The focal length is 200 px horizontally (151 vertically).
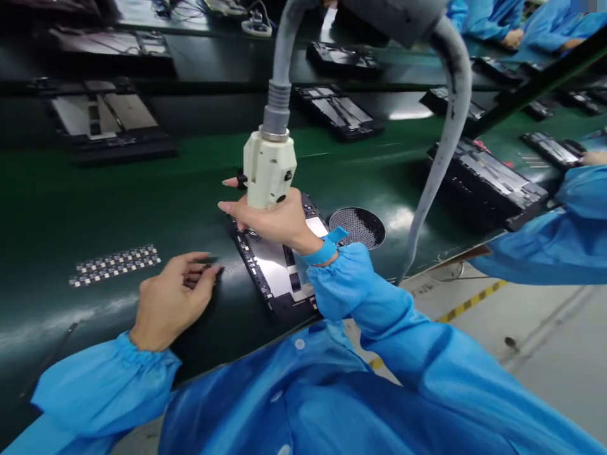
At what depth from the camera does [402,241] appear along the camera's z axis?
43.1 cm

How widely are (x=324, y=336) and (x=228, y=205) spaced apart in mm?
386

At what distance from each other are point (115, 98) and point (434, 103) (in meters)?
0.940

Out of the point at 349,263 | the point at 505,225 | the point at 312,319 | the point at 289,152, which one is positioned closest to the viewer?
the point at 289,152

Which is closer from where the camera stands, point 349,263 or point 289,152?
point 289,152

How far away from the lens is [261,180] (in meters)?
0.164

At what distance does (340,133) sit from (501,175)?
379mm

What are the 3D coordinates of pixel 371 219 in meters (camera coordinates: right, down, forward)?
(0.135, -0.022, 0.401)

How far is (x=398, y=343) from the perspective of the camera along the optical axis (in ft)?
0.762

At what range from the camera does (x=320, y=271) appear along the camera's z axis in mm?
251

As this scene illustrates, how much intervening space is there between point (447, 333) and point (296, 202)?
0.829 ft

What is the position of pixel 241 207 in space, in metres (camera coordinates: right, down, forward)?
(-0.064, -0.027, 0.206)

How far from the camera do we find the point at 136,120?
1.190 feet

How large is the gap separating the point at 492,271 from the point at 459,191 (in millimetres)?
772

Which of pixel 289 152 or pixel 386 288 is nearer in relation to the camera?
pixel 289 152

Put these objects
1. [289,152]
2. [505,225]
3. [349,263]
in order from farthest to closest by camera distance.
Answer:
[505,225], [349,263], [289,152]

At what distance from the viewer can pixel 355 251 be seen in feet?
0.814

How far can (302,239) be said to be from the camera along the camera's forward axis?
0.748ft

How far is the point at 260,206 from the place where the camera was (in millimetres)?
201

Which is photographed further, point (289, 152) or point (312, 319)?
point (312, 319)

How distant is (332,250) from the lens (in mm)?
246

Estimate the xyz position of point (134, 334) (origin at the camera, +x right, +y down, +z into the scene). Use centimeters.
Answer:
(-17.3, 14.4, 20.5)

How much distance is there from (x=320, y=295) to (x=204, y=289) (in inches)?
5.95
